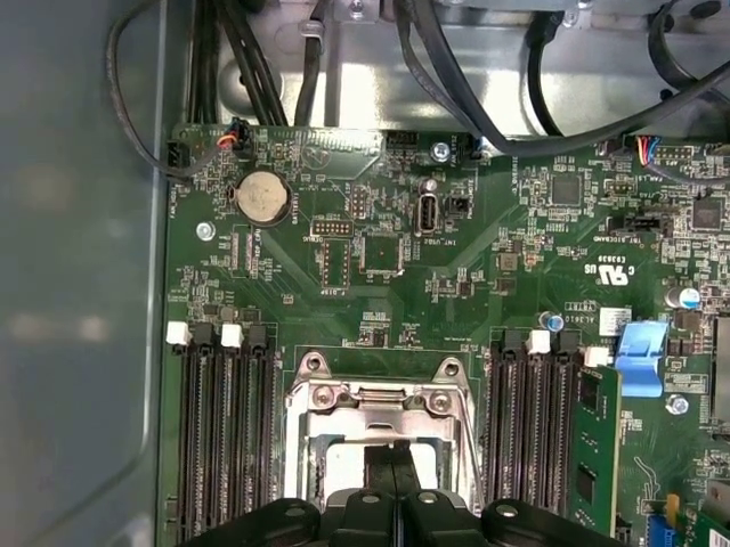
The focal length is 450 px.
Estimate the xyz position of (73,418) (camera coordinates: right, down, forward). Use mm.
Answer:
(-87, 42, 135)

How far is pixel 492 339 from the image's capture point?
18.3 centimetres

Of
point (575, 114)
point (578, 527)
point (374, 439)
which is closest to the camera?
point (578, 527)

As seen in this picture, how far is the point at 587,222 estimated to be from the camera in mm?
184

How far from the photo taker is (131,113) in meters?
0.160

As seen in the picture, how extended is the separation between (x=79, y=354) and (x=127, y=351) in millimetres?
28

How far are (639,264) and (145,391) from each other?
0.672ft

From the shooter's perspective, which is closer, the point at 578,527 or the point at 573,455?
the point at 578,527

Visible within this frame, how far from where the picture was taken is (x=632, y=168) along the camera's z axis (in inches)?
7.22

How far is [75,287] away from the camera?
5.27 inches

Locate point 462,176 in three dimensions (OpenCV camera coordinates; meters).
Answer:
(0.041, -0.042, 0.184)

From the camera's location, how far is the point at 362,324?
0.184 meters

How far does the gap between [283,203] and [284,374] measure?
69mm

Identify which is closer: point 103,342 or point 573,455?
point 103,342

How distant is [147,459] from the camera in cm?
17.8

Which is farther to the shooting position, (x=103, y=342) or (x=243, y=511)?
(x=243, y=511)

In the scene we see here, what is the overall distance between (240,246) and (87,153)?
64 millimetres

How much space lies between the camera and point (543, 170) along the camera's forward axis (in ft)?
0.603

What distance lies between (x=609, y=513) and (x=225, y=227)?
17.5 centimetres

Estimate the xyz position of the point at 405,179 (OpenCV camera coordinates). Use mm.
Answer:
(17, -40, 184)

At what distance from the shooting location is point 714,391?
183mm

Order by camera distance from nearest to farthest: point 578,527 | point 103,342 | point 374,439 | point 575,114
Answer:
1. point 578,527
2. point 103,342
3. point 374,439
4. point 575,114

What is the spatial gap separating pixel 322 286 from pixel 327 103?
82mm
